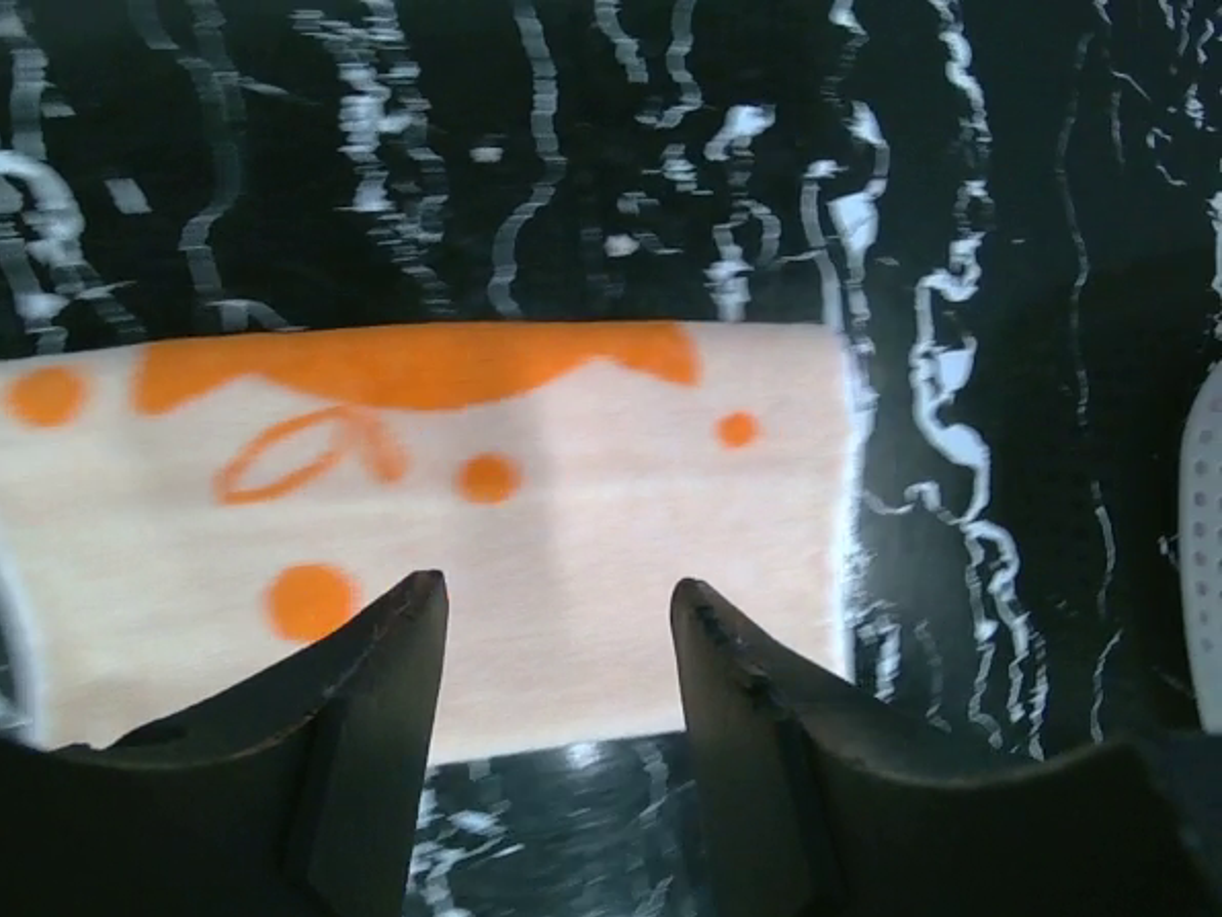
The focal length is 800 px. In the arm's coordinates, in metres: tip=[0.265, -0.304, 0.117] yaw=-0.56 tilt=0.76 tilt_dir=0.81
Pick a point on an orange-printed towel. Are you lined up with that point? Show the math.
Orange-printed towel: pixel (181, 507)
Going straight down, the gripper lands at: (506, 528)
Error right in the image ≈ -0.088 m
Error up in the image ≈ 0.007 m
Image right, in the arm's axes = (cos(yaw), sin(yaw)) = (cos(-0.56), sin(-0.56)) = (0.847, -0.531)
Image up, in the arm's axes = (-sin(yaw), cos(yaw)) = (0.531, 0.847)
Move = error right × image right + error up × image up = -0.088 × (0.847, -0.531) + 0.007 × (0.531, 0.847) = (-0.071, 0.053) m
Target = tip + move = (0.265, -0.304) + (-0.071, 0.053) = (0.194, -0.251) m
Length of the move = √((-0.071)² + 0.053²) = 0.089 m
Lined up (within 0.02 m)? 0.089 ≥ 0.02, so no
